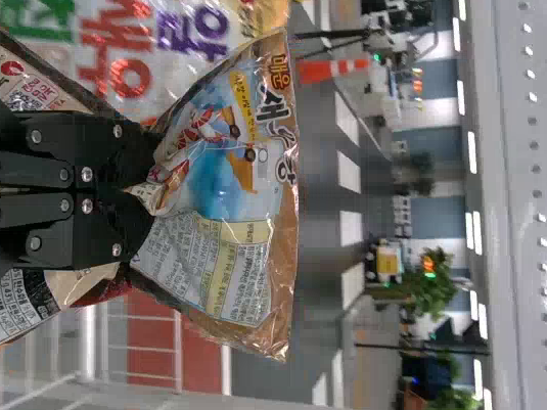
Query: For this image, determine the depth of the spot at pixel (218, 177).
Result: I'd say 139 mm.
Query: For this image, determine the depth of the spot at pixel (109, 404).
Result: I'd say 356 mm.
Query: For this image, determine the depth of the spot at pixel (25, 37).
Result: I'd say 266 mm.
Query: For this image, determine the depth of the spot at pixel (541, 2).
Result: I'd say 244 mm.
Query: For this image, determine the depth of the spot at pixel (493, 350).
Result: I'd say 246 mm.
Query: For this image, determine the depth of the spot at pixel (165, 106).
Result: I'd say 287 mm.
